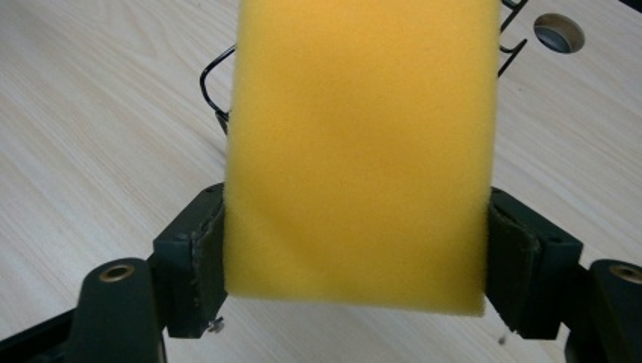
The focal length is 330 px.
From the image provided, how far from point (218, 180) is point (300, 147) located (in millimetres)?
176

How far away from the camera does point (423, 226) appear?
82mm

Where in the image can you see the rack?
[205, 88]

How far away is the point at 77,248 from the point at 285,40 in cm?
22.5

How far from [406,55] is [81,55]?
30.7 centimetres

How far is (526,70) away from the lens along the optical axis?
29.6cm

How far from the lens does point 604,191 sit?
25.9 centimetres

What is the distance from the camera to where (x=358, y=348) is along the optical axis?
210 mm

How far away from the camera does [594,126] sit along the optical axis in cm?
27.9

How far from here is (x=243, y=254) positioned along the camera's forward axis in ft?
0.277

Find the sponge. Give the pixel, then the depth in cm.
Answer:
(359, 144), 8.3 cm

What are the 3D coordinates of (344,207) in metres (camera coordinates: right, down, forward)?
(0.006, 0.007, 0.083)

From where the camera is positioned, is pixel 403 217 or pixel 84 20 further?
pixel 84 20

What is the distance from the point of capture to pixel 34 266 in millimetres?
217

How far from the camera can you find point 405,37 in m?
0.082

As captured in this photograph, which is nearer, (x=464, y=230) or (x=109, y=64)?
(x=464, y=230)

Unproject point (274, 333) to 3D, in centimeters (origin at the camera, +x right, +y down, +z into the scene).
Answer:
(-2.9, 9.8, 21.1)

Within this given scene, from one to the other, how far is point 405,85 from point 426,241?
3.9 centimetres

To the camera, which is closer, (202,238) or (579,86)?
(202,238)
